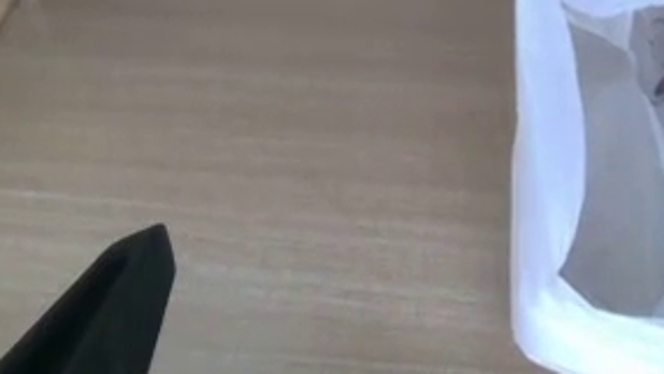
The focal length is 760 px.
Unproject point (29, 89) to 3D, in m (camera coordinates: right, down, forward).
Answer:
(-0.220, -0.069, 0.590)

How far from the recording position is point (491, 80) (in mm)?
570

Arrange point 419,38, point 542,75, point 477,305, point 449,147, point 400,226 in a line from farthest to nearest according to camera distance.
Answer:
point 419,38
point 449,147
point 400,226
point 477,305
point 542,75

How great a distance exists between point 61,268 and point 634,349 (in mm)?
340

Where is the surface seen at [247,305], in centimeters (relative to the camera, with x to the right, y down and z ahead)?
(-5.0, 7.2, 46.0)

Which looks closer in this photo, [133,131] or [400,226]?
[400,226]

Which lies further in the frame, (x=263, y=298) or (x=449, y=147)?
(x=449, y=147)

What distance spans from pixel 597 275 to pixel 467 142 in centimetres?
13.4

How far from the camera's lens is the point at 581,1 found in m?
0.54

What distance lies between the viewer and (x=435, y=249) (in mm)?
477

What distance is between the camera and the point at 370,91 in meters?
0.57

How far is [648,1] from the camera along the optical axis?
0.55 metres

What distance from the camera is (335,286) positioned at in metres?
0.46

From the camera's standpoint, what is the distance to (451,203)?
1.638 feet

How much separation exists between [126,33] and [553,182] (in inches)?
15.04

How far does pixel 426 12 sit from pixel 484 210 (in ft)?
0.65

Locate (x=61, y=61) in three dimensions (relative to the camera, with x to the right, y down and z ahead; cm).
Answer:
(-20.2, -9.2, 60.7)

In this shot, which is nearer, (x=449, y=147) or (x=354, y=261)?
(x=354, y=261)

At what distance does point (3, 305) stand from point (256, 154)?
0.607 ft

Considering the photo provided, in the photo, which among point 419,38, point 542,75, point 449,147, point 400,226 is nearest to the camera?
point 542,75

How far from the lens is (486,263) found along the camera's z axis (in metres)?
0.47

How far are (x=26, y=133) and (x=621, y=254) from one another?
41.0 cm

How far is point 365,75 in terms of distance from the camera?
57.9 centimetres
